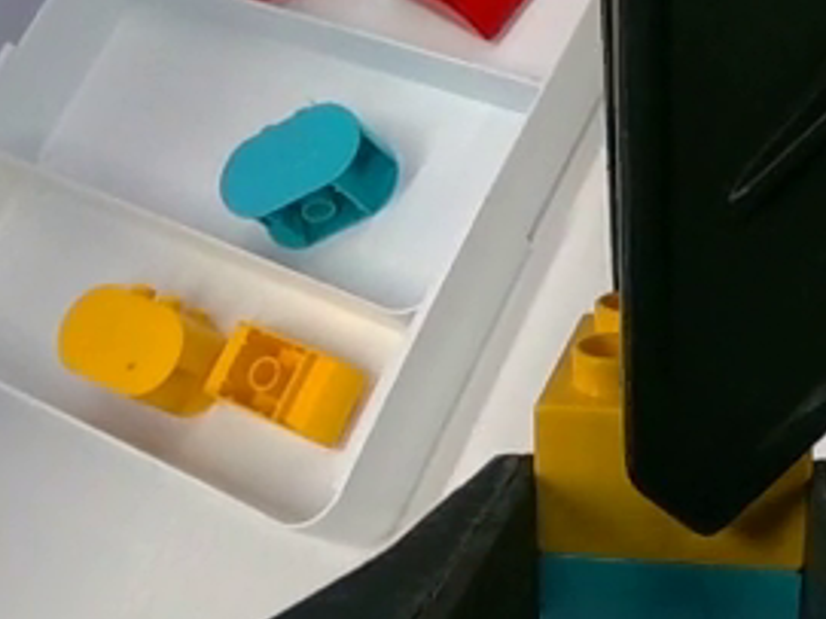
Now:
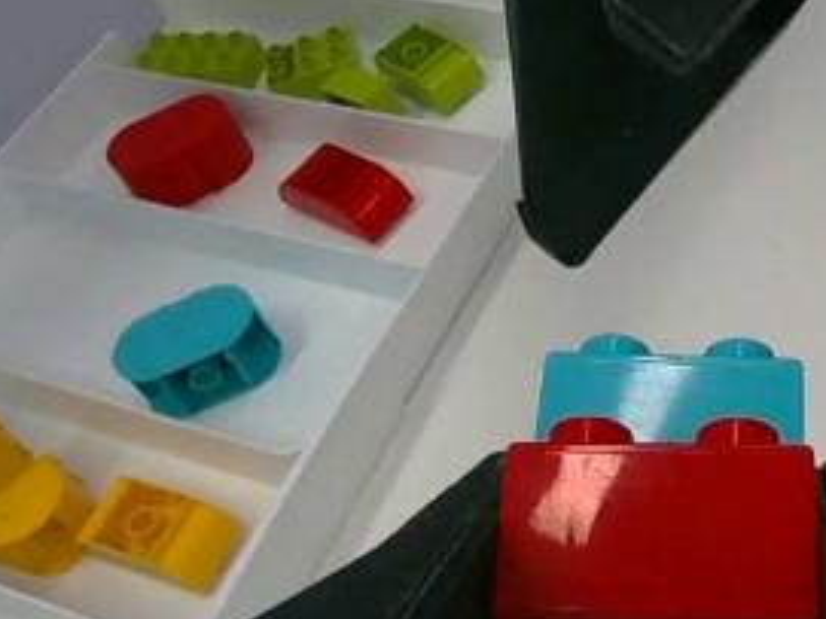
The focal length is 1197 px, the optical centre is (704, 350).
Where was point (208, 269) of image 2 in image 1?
[315, 76]
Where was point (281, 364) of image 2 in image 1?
[398, 187]
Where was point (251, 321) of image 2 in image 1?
[360, 147]
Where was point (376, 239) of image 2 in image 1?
[492, 35]
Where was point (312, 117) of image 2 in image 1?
out of view
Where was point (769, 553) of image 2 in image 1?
moved
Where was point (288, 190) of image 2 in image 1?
out of view
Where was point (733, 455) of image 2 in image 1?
moved
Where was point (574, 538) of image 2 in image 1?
moved
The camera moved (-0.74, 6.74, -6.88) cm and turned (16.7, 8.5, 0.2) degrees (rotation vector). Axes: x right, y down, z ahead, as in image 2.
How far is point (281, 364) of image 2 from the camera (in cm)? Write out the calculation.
Same point in image 1: (398, 187)
Lens distortion: small
Without the rotation = (398, 187) rotated by (-16.7, -8.5, -0.2) degrees = (197, 541)
Disparity in y = 541 − 364 = 177 px
Pixels from centre = 541 − 350 = 191 px
Depth = (focal length × move down − pixels from centre × move ahead) / disparity = (1197 × 6.74 − 191 × (-6.88)) / 177 = (8067.78 − (-1314.08)) / 177 = 9381.86 / 177 = 53.0 cm
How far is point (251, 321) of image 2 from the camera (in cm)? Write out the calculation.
Same point in image 1: (360, 147)
Lens distortion: small
Without the rotation = (360, 147) rotated by (-16.7, -8.5, -0.2) degrees = (160, 499)
Disparity in y = 499 − 321 = 178 px
Pixels from centre = 499 − 350 = 149 px
Depth = (focal length × move down − pixels from centre × move ahead) / disparity = (1197 × 6.74 − 149 × (-6.88)) / 178 = (8067.78 − (-1025.12)) / 178 = 9092.9 / 178 = 51.1 cm
